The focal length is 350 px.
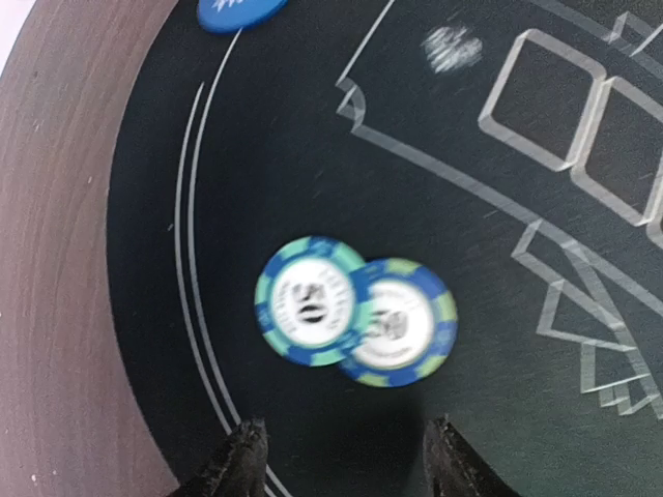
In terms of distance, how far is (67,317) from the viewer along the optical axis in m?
0.15

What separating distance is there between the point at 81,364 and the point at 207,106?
147 millimetres

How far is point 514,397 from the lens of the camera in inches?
3.85

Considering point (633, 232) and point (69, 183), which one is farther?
point (69, 183)

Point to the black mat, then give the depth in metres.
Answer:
(259, 155), 0.118 metres

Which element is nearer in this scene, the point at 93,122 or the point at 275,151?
the point at 275,151

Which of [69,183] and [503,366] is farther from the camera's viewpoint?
[69,183]

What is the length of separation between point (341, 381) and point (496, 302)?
0.06 m

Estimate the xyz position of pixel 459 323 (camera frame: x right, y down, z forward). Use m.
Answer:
(0.036, 0.020, 0.103)

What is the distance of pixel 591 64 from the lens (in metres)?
0.09

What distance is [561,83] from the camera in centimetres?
9.5

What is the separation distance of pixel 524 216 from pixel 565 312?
3.3 centimetres

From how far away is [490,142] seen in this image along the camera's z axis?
10.1 centimetres

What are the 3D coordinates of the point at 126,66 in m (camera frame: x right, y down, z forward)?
(-0.114, -0.102, 0.141)

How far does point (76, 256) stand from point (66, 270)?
12 mm

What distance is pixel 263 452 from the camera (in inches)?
3.78

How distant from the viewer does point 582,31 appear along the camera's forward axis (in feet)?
0.30

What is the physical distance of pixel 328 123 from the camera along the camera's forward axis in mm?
113

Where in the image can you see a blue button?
[240, 10]
